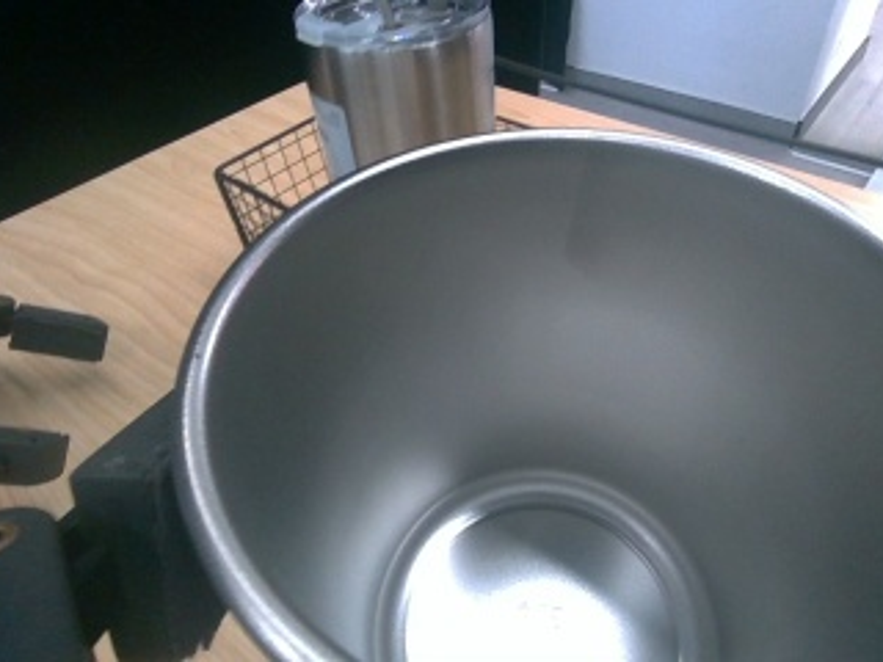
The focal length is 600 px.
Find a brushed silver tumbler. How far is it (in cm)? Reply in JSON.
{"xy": [398, 51], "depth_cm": 24.0}
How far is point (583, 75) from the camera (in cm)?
204.6
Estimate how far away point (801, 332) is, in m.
0.094
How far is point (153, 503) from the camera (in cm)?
6.2
